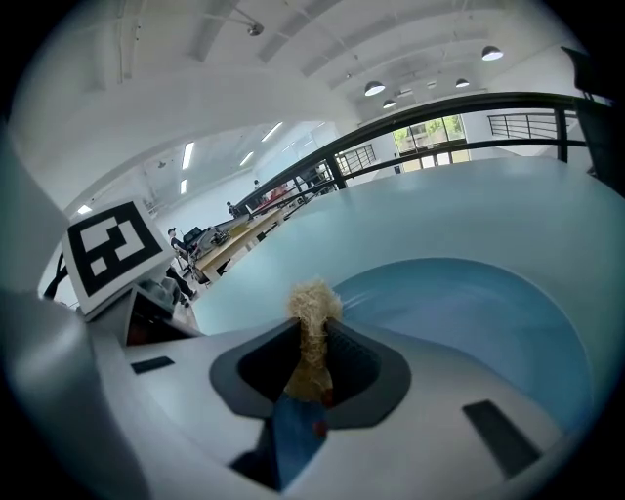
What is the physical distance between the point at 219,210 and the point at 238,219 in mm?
5132

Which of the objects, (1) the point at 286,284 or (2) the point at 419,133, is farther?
(2) the point at 419,133

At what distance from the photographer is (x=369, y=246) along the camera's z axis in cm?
25.7

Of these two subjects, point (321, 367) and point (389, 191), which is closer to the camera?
point (321, 367)

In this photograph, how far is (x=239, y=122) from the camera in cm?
185.3

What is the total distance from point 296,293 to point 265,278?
24.6cm

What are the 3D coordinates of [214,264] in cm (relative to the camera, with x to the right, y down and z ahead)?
(-65.7, 13.7, 86.6)

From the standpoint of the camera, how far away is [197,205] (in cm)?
473.4

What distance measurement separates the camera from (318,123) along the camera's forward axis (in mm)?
4144

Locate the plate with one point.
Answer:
[488,313]

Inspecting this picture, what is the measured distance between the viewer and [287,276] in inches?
11.58

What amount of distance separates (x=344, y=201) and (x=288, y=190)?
89.44 inches

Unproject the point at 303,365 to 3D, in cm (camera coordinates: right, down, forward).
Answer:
(-0.7, 9.5, 9.4)

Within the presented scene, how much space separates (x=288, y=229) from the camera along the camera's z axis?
0.565m

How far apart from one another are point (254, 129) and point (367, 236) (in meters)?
5.774

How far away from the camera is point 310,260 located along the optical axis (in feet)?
1.021

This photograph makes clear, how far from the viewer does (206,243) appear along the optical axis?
117.9 cm

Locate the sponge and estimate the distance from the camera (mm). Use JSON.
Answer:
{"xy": [313, 336], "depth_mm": 95}

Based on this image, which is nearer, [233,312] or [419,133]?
[233,312]
